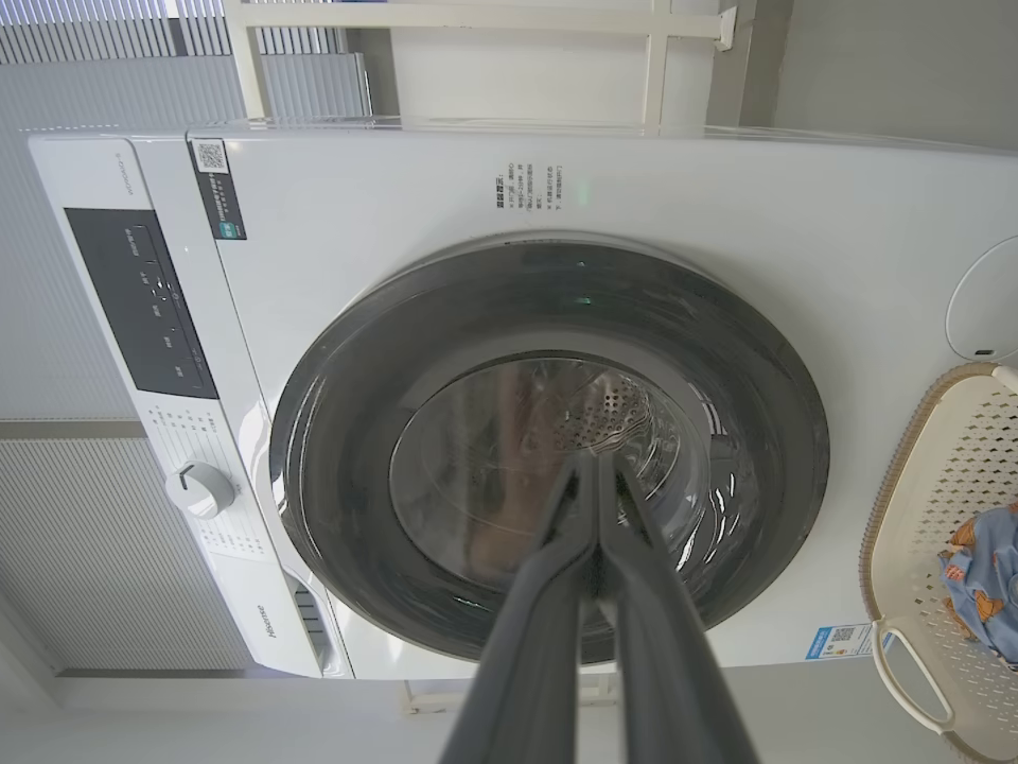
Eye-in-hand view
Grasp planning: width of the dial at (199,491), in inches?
I'd estimate 2 in.
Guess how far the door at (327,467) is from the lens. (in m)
About 0.41 m.
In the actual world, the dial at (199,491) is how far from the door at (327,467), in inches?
Straight line: 6 in.
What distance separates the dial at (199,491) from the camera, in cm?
I'd say 45 cm.
